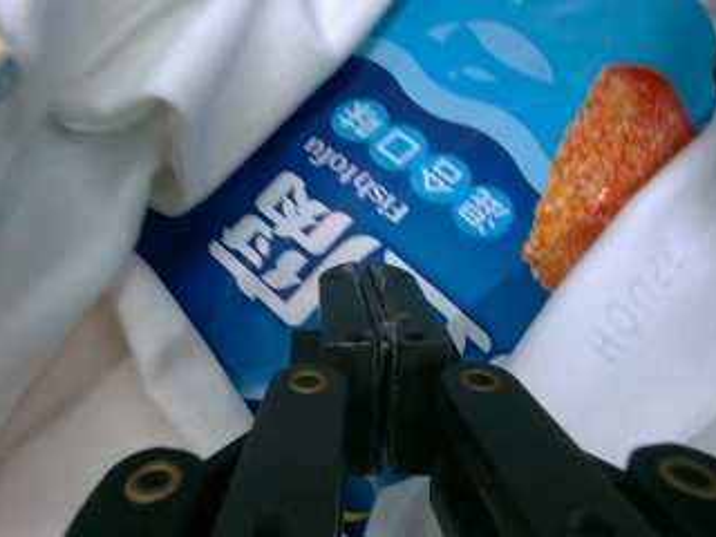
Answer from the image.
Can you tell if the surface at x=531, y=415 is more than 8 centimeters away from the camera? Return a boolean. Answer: false
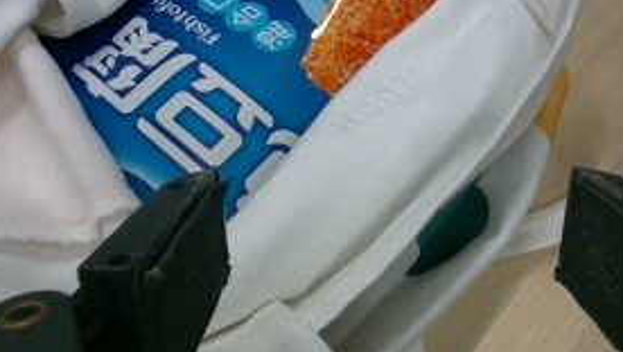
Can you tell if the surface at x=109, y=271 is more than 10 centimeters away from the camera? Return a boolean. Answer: false
